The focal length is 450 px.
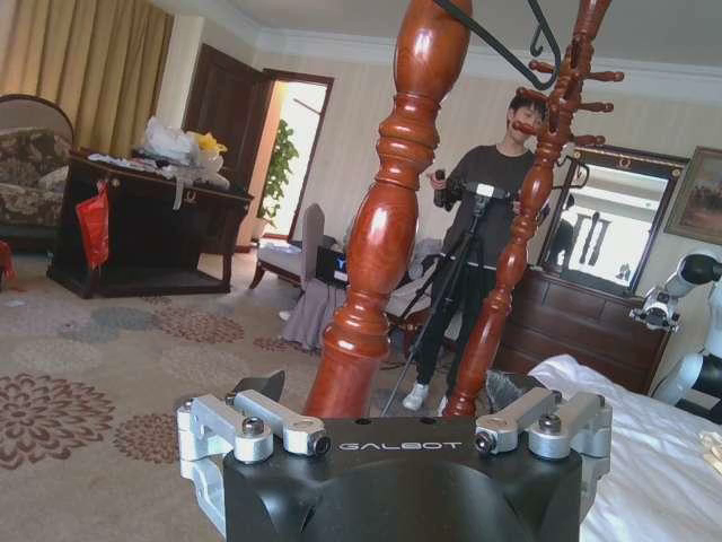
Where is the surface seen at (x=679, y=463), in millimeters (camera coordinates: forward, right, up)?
(1019, 732, -431)

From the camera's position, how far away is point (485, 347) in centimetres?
136.1

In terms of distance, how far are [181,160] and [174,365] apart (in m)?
1.464

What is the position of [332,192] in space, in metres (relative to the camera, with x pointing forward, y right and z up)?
(4.434, -0.307, 0.843)

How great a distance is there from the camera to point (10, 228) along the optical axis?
109.51 inches

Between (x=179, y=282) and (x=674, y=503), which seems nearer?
(x=674, y=503)

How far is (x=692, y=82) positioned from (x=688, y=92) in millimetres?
62

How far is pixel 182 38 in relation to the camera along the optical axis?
14.192ft

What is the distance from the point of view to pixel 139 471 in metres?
1.391

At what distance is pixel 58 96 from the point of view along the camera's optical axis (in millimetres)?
4079

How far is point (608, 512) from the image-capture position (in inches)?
27.99

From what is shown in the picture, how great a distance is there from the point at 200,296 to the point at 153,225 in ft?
2.019

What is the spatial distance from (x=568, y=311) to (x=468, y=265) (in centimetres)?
115.6

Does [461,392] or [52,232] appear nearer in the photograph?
[461,392]

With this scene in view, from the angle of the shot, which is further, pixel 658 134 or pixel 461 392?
pixel 658 134

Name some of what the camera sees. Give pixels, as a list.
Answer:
- thin black clothes hanger [504, 53]

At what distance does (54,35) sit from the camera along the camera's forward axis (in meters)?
3.883

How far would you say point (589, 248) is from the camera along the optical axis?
331.2 centimetres
